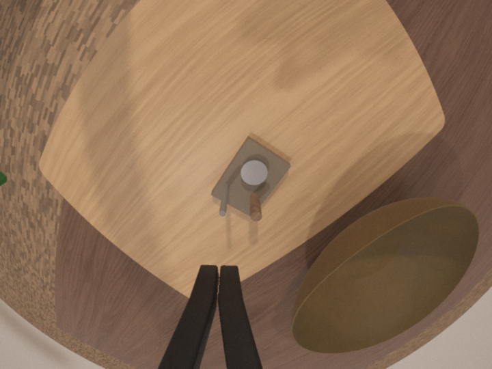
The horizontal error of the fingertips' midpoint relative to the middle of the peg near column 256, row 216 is 4.8 centimeters.
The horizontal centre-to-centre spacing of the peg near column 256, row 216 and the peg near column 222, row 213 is 3.2 centimeters.
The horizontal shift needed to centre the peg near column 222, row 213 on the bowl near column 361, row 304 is 22.1 centimeters.
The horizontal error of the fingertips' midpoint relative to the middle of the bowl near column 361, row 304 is 23.1 centimeters.
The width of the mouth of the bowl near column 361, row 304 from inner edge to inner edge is 25.7 centimeters.
